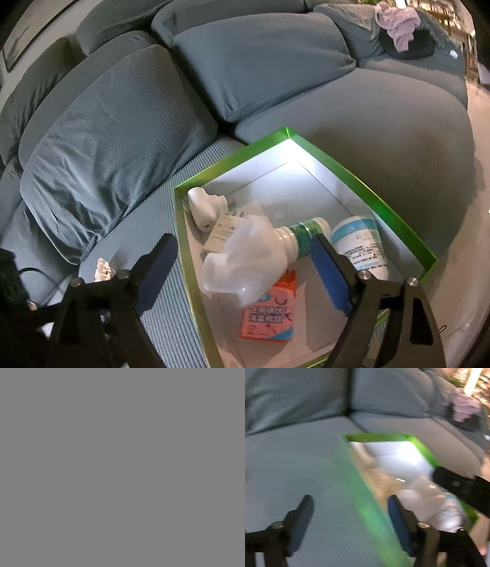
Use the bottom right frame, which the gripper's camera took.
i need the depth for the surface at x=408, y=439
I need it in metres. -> Its depth is about 0.347 m.
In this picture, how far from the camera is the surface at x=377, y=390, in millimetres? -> Maybe 444 mm.
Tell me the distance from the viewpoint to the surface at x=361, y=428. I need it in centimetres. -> The camera is 41.4 cm from the surface at x=361, y=428.
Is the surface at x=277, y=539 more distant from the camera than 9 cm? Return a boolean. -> False
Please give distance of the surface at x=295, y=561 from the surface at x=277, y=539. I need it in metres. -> Close to 0.128 m.
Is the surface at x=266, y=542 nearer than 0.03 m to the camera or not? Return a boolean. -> False
